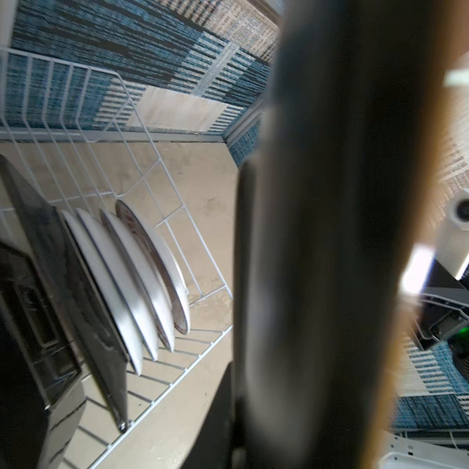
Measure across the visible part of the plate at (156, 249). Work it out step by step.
Physical size ≈ 14.0 cm
Opposite edges: (132, 211), (190, 320)
Size in the image = √((190 - 132)² + (320 - 211)²) = 123 px
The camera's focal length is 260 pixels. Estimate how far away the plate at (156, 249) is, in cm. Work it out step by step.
Depth = focal length × physical size / size in the image = 260 × 14.0 / 123 = 29.6 cm
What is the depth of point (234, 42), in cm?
52.9
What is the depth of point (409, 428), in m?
0.791
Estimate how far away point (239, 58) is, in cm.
57.8
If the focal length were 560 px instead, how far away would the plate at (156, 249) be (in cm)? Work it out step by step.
Depth = focal length × physical size / size in the image = 560 × 14.0 / 123 = 63.7 cm
